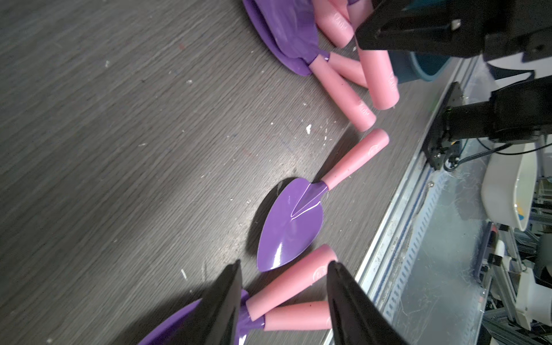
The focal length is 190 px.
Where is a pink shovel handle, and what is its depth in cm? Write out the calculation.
Pixel: (371, 145)
Opposite edges: (325, 183), (385, 132)
Apparent span = sqrt((385 - 325)^2 + (183 - 132)^2) = 79 px
Actual span: about 9.7 cm
Distance from the camera = focal length * actual span / apparent span = 190 * 9.7 / 79 = 23.3 cm
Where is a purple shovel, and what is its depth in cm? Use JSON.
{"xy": [292, 226], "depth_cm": 21.4}
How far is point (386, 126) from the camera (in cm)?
30.8
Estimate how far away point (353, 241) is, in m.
0.273
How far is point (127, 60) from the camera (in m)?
0.143
